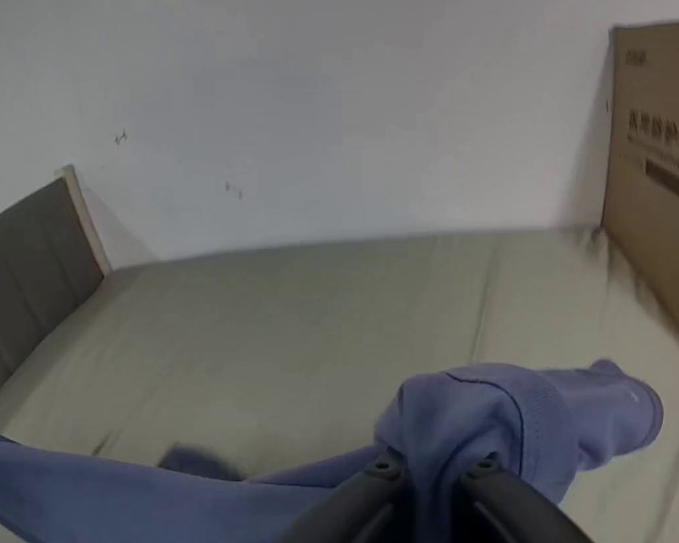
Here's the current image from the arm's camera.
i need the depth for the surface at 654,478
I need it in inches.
about 9.8 in

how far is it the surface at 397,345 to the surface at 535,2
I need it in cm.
about 73.7 cm

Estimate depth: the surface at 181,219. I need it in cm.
about 102.9 cm

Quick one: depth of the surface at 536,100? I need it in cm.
about 68.1 cm

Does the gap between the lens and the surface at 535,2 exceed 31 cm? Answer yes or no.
yes

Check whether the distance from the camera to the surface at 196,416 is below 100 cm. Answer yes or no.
yes

